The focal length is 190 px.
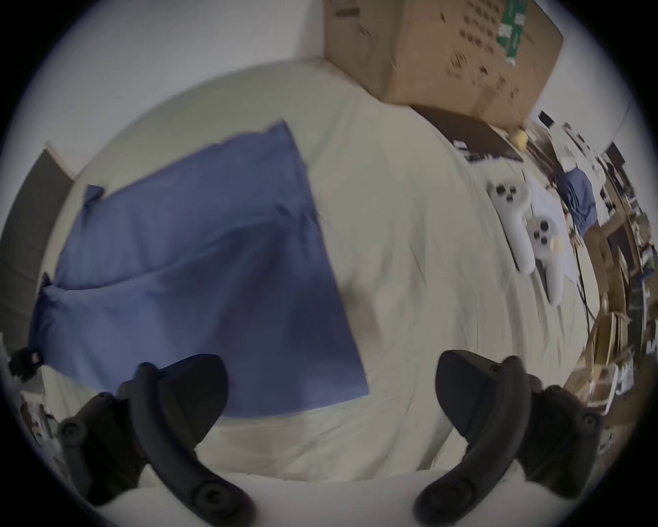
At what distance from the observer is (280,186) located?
0.188 m

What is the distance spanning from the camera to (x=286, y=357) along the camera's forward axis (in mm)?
131

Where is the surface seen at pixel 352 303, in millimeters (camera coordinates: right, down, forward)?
(18, 30, 148)

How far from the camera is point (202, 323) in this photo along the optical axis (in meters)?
0.136

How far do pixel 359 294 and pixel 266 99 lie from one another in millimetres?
397

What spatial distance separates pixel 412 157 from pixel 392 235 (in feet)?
0.435

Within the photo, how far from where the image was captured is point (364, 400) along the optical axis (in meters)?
0.121

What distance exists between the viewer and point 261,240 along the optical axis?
0.164m

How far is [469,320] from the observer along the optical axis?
142 millimetres

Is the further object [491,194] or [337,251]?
[491,194]

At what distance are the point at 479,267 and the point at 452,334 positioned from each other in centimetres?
7.8

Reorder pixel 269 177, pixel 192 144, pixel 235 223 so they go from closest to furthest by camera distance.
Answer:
pixel 235 223 < pixel 269 177 < pixel 192 144

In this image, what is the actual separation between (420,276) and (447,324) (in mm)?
49

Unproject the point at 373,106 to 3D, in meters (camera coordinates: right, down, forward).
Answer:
(0.081, -0.283, 0.273)

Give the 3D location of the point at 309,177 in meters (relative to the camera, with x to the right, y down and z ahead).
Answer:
(-0.020, -0.092, 0.193)

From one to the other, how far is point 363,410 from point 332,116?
36.4 cm

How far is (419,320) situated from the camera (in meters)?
0.143

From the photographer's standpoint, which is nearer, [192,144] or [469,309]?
[469,309]

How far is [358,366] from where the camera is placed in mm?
132

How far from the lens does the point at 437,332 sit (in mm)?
139

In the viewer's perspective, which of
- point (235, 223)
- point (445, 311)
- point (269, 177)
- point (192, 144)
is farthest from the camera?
point (192, 144)

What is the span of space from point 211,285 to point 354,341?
0.415 feet

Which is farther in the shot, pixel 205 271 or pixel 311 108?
pixel 311 108
